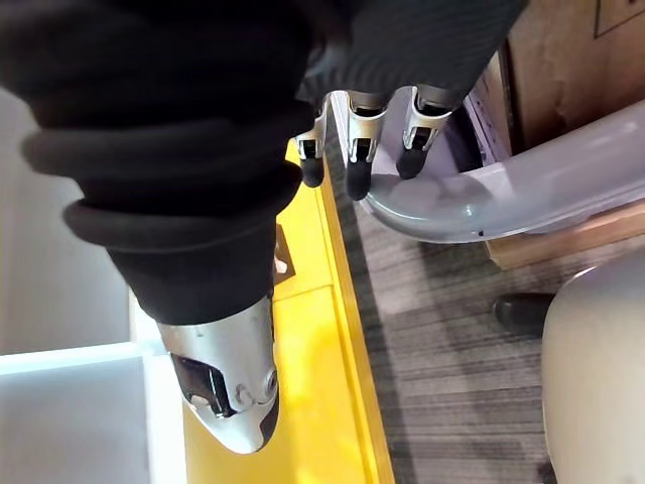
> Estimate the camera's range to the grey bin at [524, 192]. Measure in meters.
around 0.131 m
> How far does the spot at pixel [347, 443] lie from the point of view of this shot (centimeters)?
around 44.1 cm
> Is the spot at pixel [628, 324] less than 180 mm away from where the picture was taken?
yes
